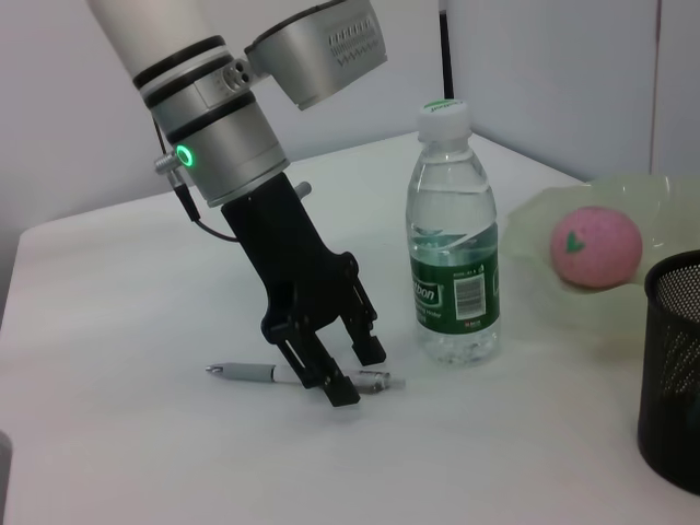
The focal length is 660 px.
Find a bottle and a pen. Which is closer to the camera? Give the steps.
Bottle: pixel (453, 252), depth ≈ 42.1 cm
Pen: pixel (258, 373), depth ≈ 48.0 cm
Comparison: 42.1 < 48.0
Closer to the camera: bottle
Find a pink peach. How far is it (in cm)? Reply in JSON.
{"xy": [594, 246], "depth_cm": 50.4}
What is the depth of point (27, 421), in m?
0.475
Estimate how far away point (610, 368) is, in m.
0.445
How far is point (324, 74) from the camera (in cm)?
36.0
